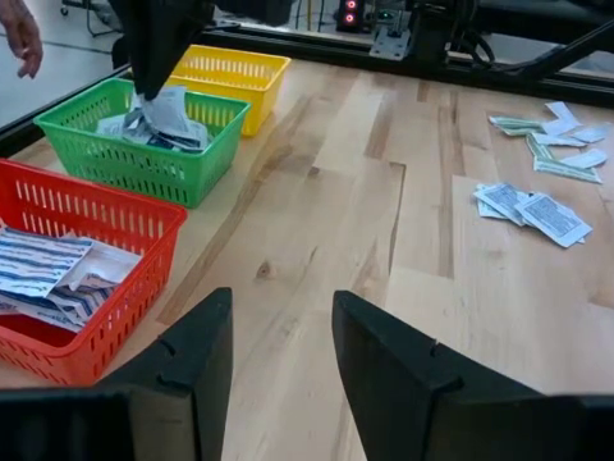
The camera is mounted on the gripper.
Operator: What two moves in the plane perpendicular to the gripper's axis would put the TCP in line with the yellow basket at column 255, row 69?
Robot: To line the gripper up with the yellow basket at column 255, row 69 in its own frame, it should move 0.5 centimetres left and 7.2 centimetres up.
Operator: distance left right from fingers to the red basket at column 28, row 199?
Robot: 16.4 centimetres left to line up with the red basket at column 28, row 199.
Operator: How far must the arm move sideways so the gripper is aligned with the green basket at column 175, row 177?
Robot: Roughly 6.7 centimetres left.
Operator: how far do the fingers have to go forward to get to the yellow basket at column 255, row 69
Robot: Looks like 44.2 centimetres.
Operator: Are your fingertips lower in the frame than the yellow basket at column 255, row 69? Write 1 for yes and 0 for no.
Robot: 1.
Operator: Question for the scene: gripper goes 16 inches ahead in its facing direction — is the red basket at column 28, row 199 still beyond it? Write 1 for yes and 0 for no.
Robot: 0
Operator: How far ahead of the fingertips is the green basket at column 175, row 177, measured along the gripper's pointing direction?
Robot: It's 21.9 centimetres.
